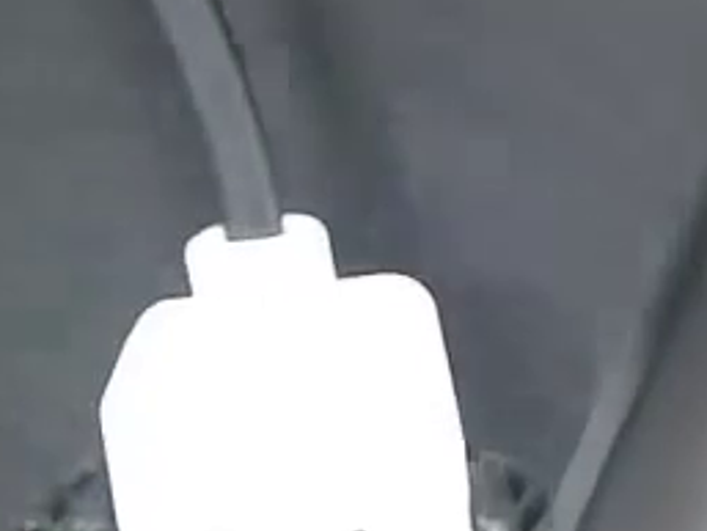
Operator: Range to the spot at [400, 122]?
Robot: around 4.9 in
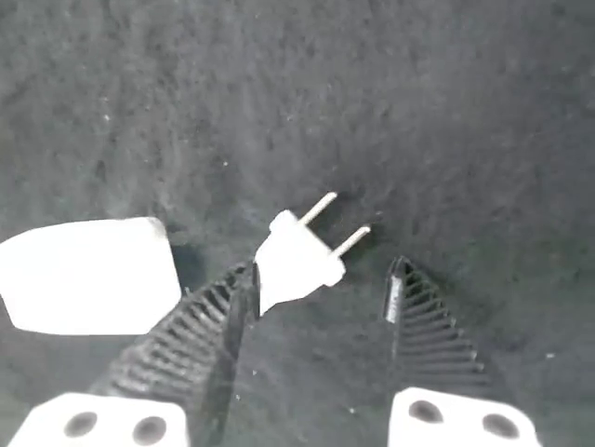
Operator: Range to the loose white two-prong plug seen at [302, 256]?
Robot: around 4.7 in
